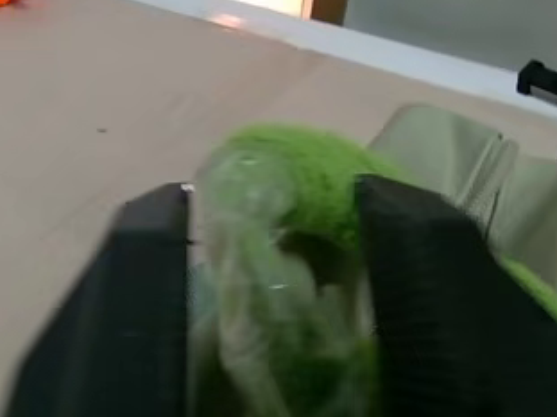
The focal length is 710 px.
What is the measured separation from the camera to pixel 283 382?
0.279ft

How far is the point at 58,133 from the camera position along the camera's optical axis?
46.6 centimetres

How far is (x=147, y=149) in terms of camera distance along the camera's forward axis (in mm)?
466

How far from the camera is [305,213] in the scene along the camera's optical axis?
102mm

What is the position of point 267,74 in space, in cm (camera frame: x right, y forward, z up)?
(-0.9, 61.7, 11.8)

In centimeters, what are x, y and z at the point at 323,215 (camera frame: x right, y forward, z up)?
(0.6, 10.3, -0.1)

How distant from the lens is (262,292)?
89 mm

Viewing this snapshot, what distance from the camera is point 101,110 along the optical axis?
50.5cm

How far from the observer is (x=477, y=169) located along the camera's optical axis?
214 mm

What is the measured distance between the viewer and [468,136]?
0.224 meters

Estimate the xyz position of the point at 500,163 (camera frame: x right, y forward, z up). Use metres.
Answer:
(0.067, 0.219, 0.014)

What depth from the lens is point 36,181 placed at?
41.2cm
